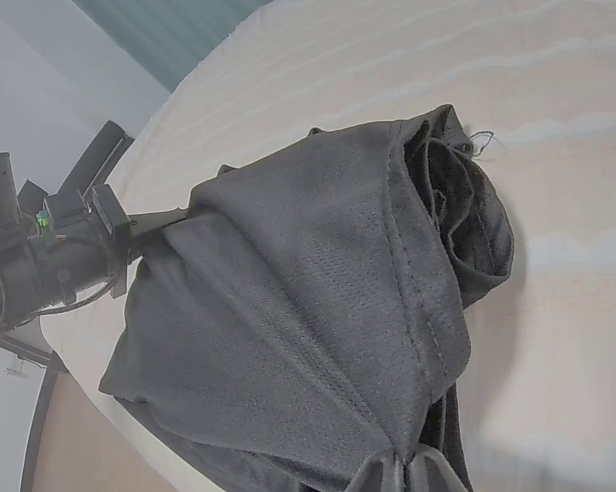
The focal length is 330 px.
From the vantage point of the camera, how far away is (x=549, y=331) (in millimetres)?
90

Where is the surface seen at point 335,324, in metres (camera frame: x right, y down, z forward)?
(0.009, 0.028, 0.113)

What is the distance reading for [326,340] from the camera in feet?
0.375

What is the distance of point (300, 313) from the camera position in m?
0.129

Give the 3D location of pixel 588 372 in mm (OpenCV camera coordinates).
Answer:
(88, 40, 75)

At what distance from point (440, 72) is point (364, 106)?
64 mm

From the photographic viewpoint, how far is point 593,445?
0.205 ft

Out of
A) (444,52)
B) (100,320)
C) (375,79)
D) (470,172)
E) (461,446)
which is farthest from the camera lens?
(100,320)

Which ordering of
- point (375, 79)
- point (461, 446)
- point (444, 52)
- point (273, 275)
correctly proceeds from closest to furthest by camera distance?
1. point (461, 446)
2. point (273, 275)
3. point (444, 52)
4. point (375, 79)

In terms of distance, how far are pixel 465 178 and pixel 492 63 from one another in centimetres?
13.4

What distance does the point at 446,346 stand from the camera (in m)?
0.090

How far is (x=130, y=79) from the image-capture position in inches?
86.94

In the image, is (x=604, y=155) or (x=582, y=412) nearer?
(x=582, y=412)

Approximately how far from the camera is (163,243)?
0.881 ft

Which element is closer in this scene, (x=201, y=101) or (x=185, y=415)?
(x=185, y=415)

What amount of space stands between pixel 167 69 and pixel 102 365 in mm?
2515

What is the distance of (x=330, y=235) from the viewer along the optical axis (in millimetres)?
129

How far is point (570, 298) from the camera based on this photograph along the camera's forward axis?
91 mm

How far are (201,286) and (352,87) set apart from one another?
0.700 feet

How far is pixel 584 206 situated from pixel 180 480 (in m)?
0.269

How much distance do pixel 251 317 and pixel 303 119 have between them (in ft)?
0.722

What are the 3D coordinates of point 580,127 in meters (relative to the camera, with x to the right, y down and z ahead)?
(0.129, -0.064, 0.122)

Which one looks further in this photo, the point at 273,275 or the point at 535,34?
the point at 535,34
